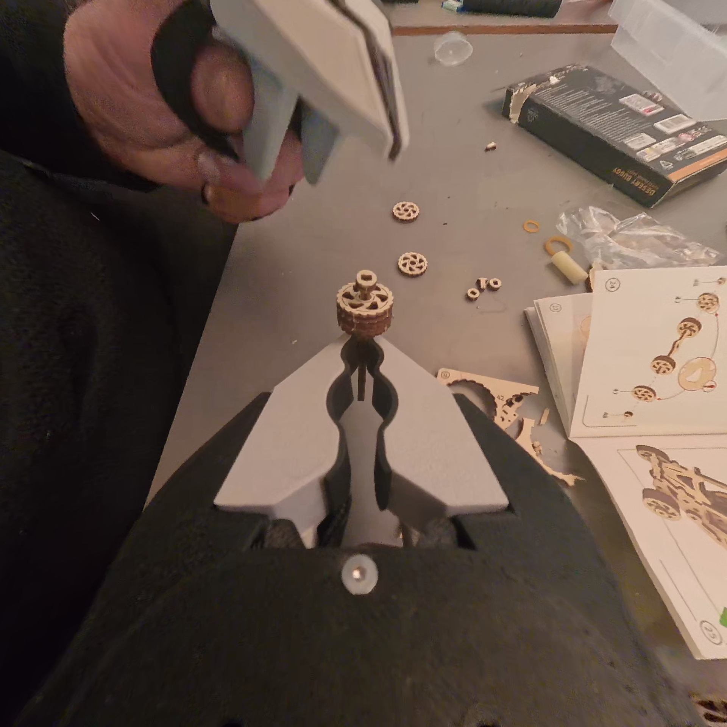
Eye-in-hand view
[request] What depth does the camera see point (397, 159) at?
[reply] 0.289 meters
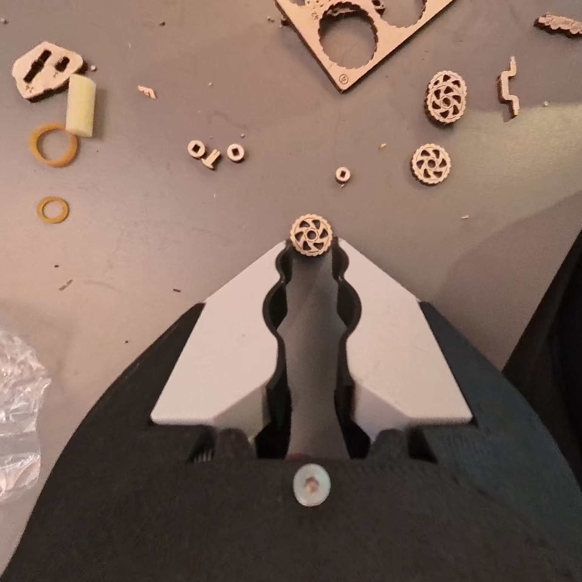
[request] What depth does the camera see point (43, 356) at?
[reply] 0.155 meters
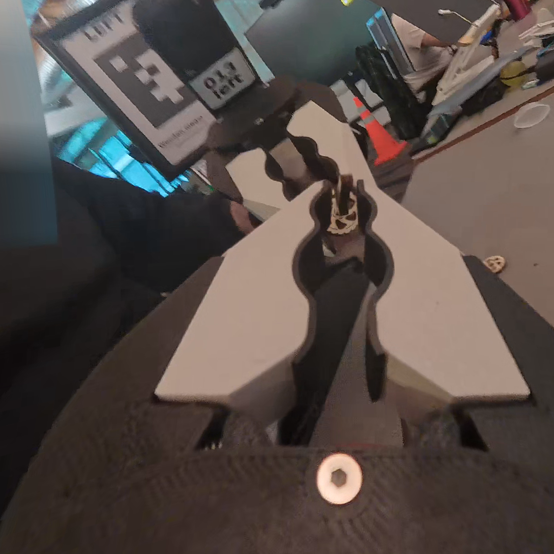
[request] What depth does the camera see point (324, 339) at?
[reply] 0.379 meters
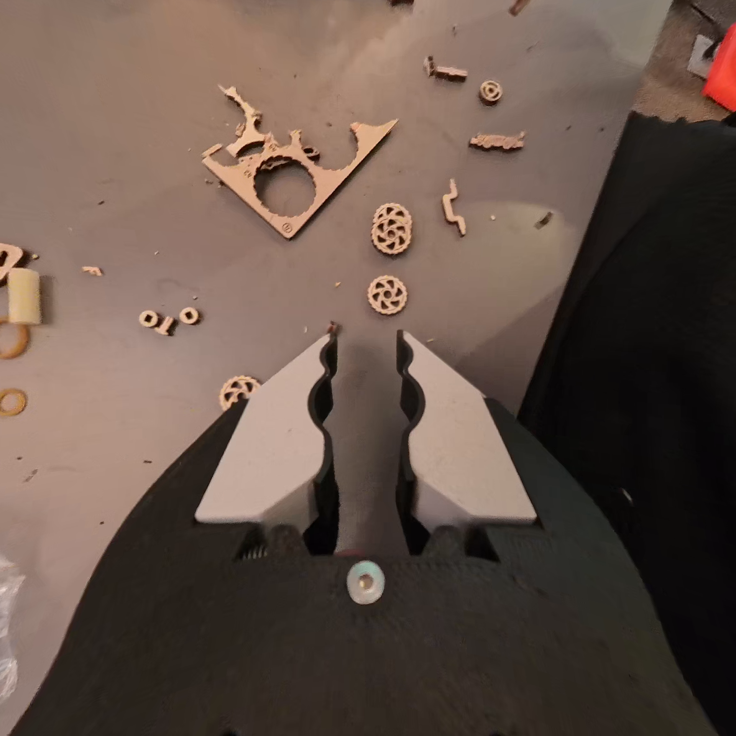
[request] What depth does the camera see point (51, 433) at?
[reply] 0.148 meters
